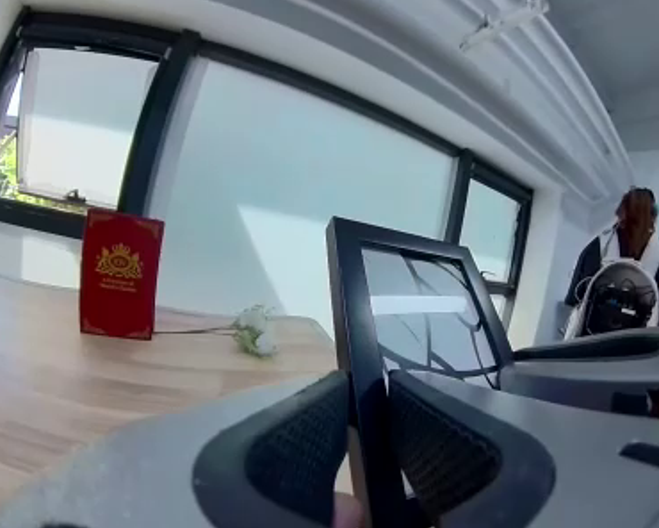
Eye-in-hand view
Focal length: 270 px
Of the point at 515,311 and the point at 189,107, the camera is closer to the point at 189,107.
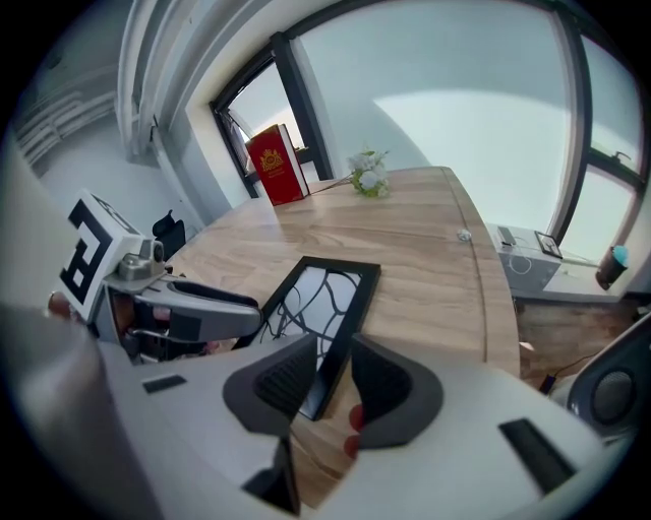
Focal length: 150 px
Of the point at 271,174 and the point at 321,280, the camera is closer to the point at 321,280.
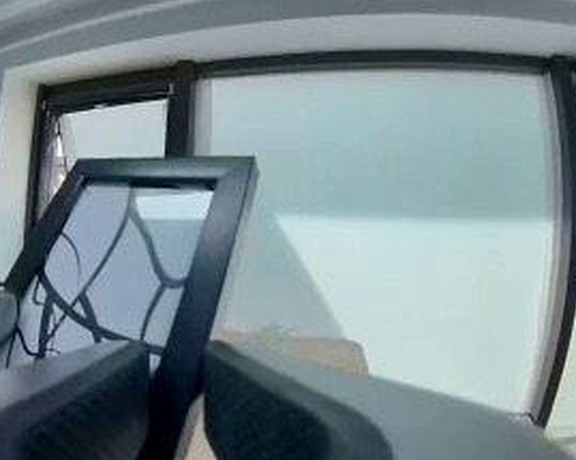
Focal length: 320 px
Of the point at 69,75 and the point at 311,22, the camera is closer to the point at 311,22.
